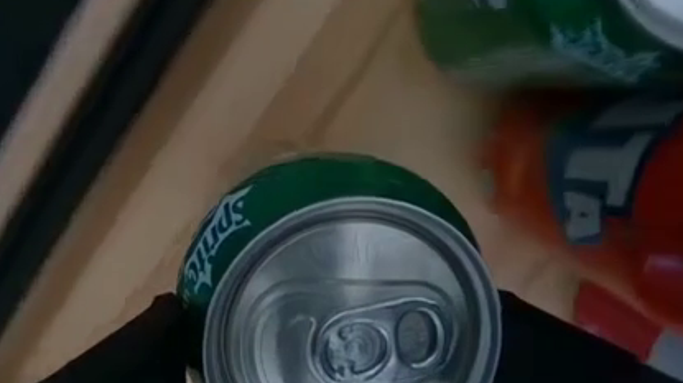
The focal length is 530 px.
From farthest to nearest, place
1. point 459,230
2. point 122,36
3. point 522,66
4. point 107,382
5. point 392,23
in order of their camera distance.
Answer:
point 392,23 → point 122,36 → point 522,66 → point 459,230 → point 107,382

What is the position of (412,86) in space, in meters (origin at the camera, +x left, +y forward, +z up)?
(-0.027, 0.222, 0.042)

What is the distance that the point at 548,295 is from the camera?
243 mm

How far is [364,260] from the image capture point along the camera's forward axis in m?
0.094

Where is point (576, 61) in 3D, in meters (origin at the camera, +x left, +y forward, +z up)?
(-0.049, 0.122, 0.027)

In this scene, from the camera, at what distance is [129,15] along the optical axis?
0.193m

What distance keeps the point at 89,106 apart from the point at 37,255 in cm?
6.9

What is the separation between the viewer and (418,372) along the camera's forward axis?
3.77 inches

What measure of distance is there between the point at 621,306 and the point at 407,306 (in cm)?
17.1

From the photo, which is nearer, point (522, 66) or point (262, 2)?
point (522, 66)

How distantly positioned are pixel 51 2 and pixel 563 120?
524mm

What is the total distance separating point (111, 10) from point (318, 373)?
16.5 centimetres

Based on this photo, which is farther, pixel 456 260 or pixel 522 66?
pixel 522 66

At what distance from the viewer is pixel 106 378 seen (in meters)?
0.065

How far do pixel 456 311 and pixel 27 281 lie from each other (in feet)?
0.656

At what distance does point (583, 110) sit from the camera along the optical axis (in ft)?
0.537

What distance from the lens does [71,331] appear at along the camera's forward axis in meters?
0.229

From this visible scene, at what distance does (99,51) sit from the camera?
194 mm

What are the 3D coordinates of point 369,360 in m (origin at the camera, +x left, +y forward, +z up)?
(-0.005, 0.095, -0.030)

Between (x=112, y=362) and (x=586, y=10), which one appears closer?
(x=112, y=362)

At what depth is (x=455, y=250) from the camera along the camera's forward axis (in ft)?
0.310

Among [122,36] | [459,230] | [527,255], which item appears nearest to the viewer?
[459,230]

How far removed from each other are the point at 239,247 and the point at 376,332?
2.9 cm
